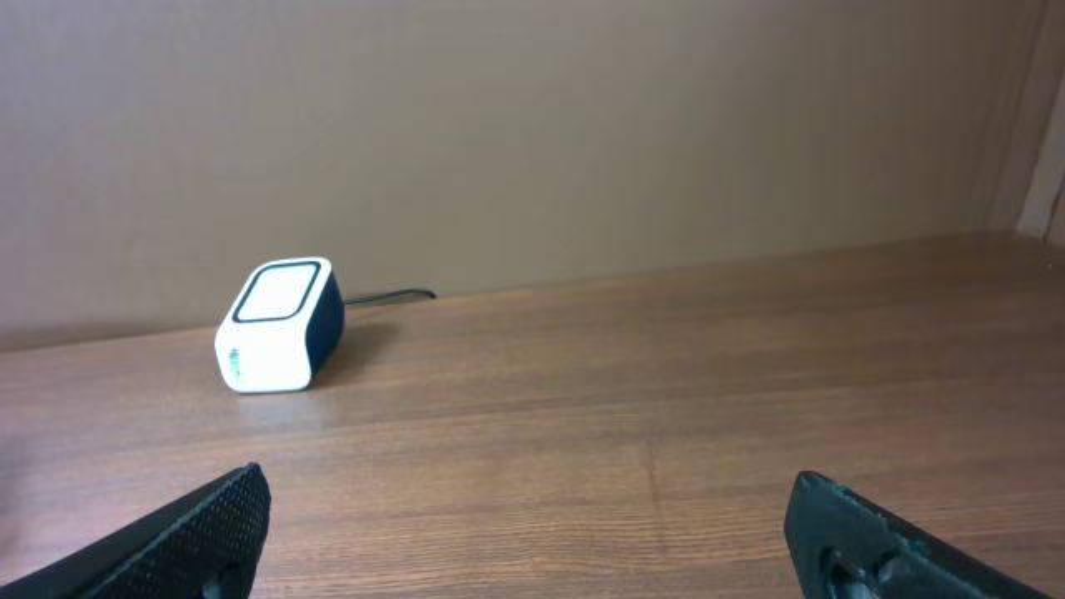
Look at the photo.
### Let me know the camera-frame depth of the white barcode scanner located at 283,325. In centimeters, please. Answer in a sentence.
The depth of the white barcode scanner located at 283,325 is 48.1 cm.

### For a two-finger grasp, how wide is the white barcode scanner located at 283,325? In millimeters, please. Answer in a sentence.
The true width of the white barcode scanner located at 283,325 is 110 mm.

